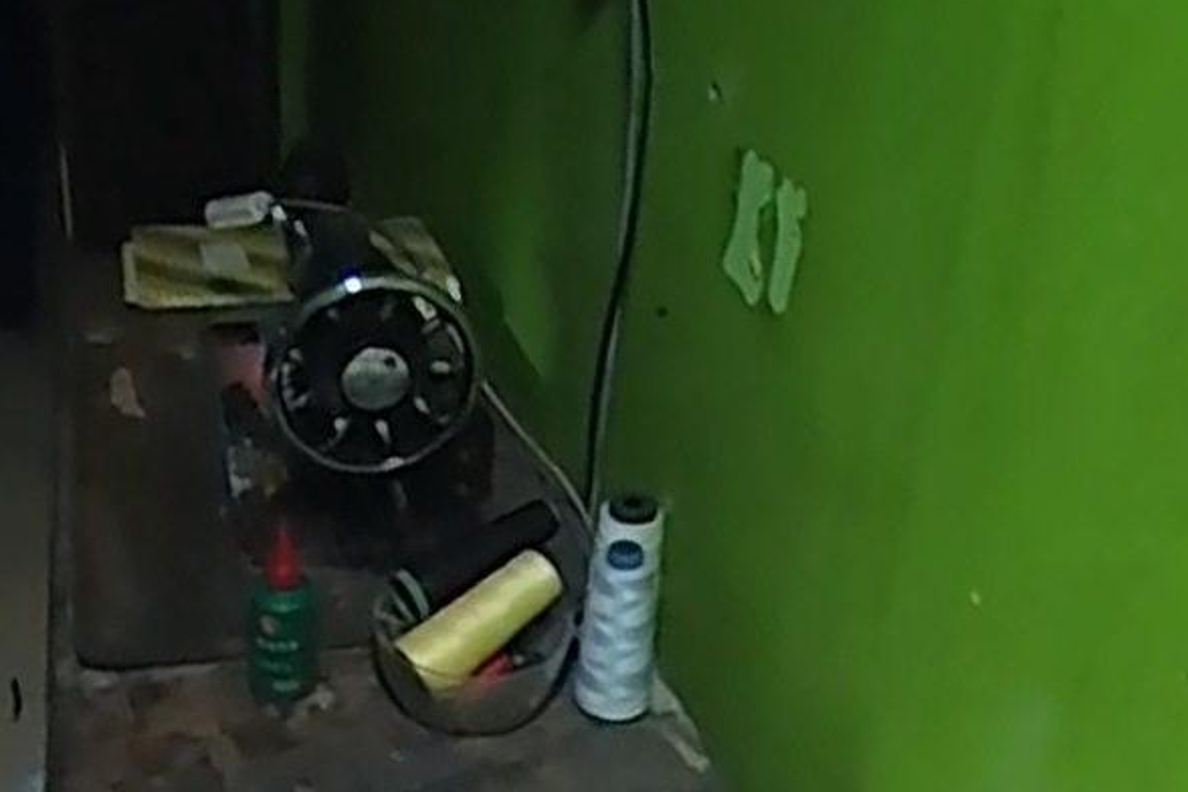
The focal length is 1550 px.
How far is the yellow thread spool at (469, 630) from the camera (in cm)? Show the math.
Edge pixels: (415, 673), (559, 573)
Actual size ≈ 10.8 cm
Size in pixels = sqrt((559 - 415)^2 + (673 - 573)^2) = 175 px
Depth = focal length * actual size / size in pixels = 1550 * 10.8 / 175 = 95.7 cm
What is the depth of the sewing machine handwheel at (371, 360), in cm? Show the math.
Edge pixels: (265, 372), (477, 372)
Actual size ≈ 13.7 cm
Size in pixels = 477 - 265 = 212 px
Depth = focal length * actual size / size in pixels = 1550 * 13.7 / 212 = 100.2 cm
